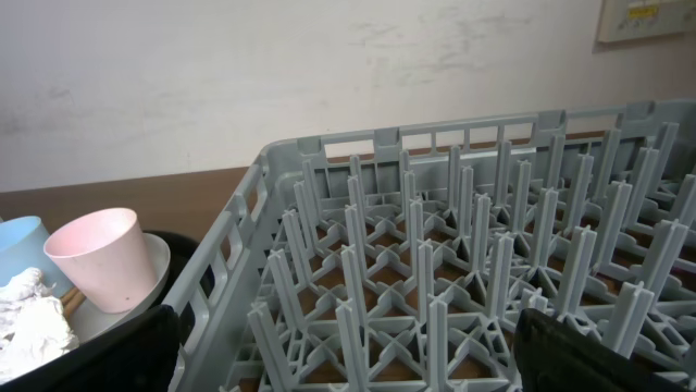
<question>how far is the smooth tapered pale-pink cup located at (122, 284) off the gripper centerline, left or right? No need to be exact.</question>
<answer>21 centimeters to the left.</answer>
<question>how far is the plate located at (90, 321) off the gripper centerline, left or right? No need to be exact.</question>
<answer>25 centimeters to the left.</answer>
<question>Camera distance of the smooth tapered pale-pink cup? No need to be exact.</question>
<answer>33 centimeters.</answer>
<question>What's the along-axis gap between the gripper tips and the plate? No need to be exact.</question>
<answer>19 centimeters.</answer>
